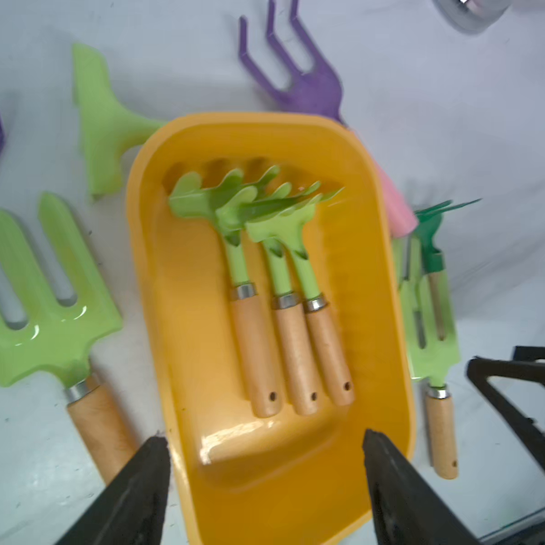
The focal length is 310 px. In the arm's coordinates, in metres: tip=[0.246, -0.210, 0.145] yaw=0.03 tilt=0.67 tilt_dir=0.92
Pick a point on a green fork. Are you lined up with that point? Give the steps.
Green fork: pixel (30, 302)
Where the gripper would land if it went straight down: (171, 356)
Gap right in the picture ≈ -0.082 m
Gap up in the picture ≈ 0.037 m
Picture right, in the arm's axes = (cos(yaw), sin(yaw)) = (cos(0.03), sin(0.03)) = (1.000, 0.030)
Picture up, in the arm's axes = (-sin(yaw), cos(yaw)) = (-0.030, 1.000)
Move = gap right · picture right + gap up · picture up = -0.082 · (1.000, 0.030) + 0.037 · (-0.030, 1.000) = (-0.083, 0.035) m
Target = tip + move = (0.246, -0.210) + (-0.083, 0.035) = (0.163, -0.175) m
Distance to move = √((-0.083)² + 0.035²) = 0.090 m
Lined up (within 0.02 m)? 0.090 ≥ 0.02, so no
